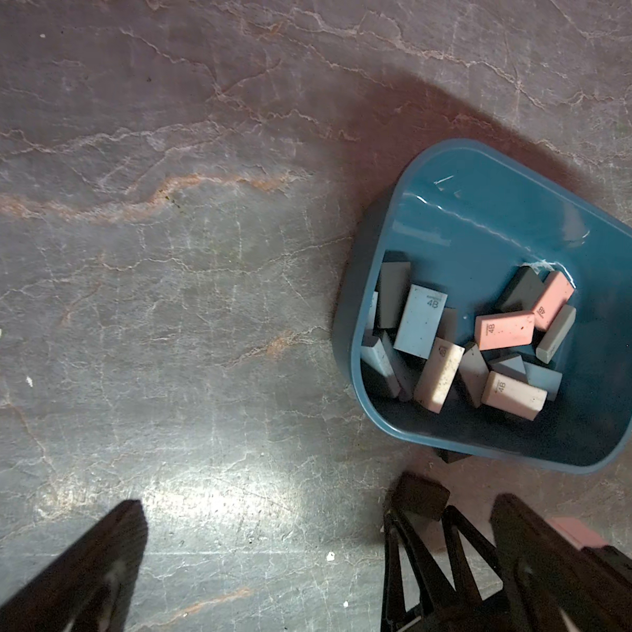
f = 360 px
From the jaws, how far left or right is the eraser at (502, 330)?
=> 14.6 centimetres right, roughly.
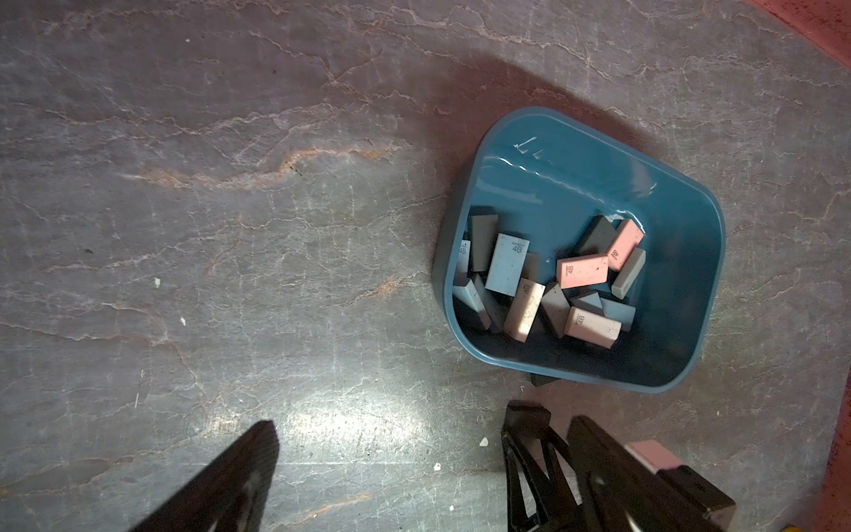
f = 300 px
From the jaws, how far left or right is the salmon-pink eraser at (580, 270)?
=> 14.6 centimetres right, roughly.
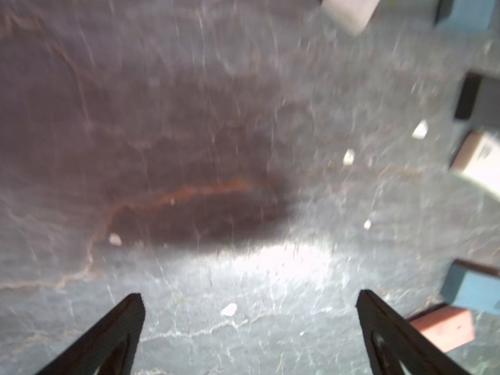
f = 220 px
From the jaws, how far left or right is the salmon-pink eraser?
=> 13.6 centimetres right, roughly.
